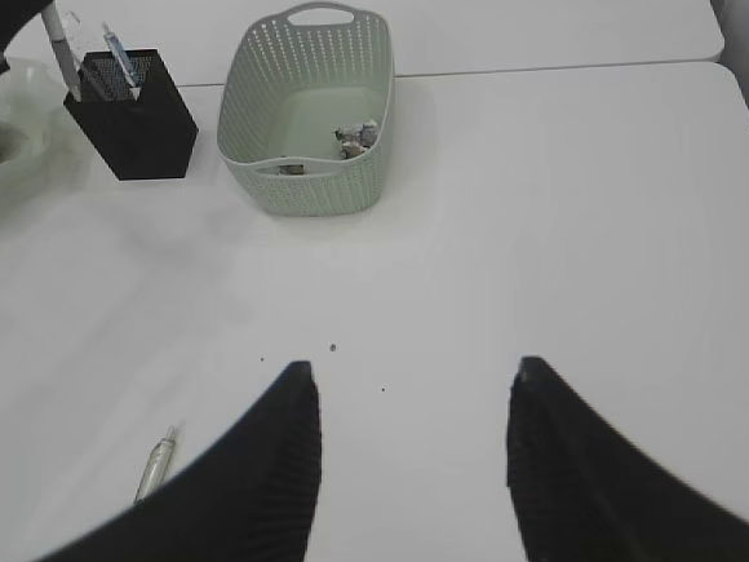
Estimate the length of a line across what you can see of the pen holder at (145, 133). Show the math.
Real span ≈ 9.3 cm
Opposite edges: (90, 138), (177, 93)
Span in the image = √((177 − 90)² + (138 − 93)²) = 98 px
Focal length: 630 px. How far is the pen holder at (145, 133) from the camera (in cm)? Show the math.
Distance from the camera = focal length × real span ÷ span in the image = 630 × 9.3 ÷ 98 = 59.8 cm
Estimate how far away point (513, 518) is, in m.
0.454
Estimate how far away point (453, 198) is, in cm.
61.8
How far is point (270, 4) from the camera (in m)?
0.816
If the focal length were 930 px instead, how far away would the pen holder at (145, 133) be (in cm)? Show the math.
Distance from the camera = focal length × real span ÷ span in the image = 930 × 9.3 ÷ 98 = 88.3 cm
